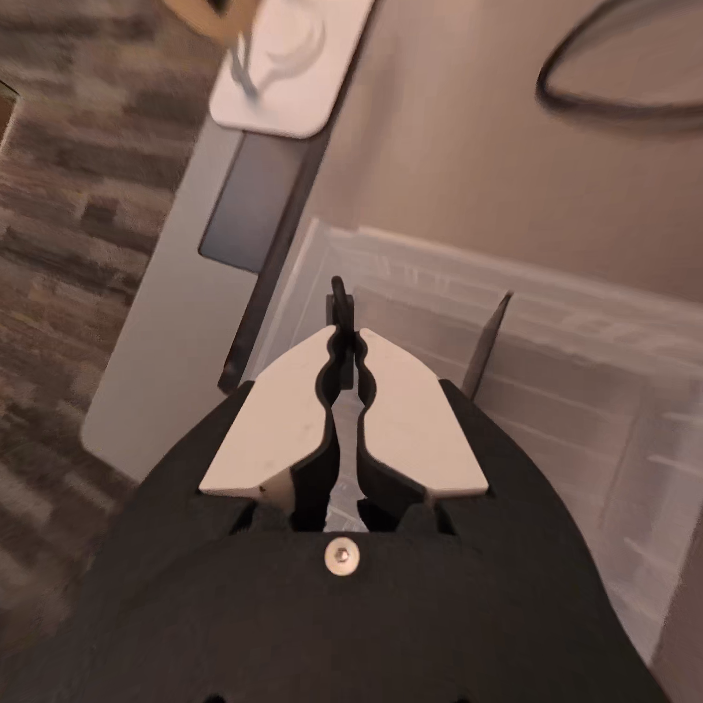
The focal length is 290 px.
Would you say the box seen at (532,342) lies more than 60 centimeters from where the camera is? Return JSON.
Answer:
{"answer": false}
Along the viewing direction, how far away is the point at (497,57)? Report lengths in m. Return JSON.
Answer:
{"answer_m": 0.297}
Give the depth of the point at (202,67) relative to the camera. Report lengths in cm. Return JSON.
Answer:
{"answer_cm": 135.9}
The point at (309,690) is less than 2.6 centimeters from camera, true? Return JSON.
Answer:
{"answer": false}
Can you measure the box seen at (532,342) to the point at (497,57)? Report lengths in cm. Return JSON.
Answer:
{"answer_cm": 29.1}
